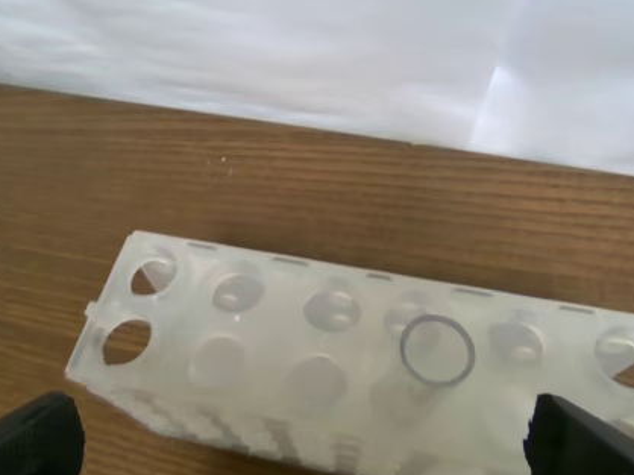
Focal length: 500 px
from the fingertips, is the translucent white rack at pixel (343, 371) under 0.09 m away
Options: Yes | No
Yes
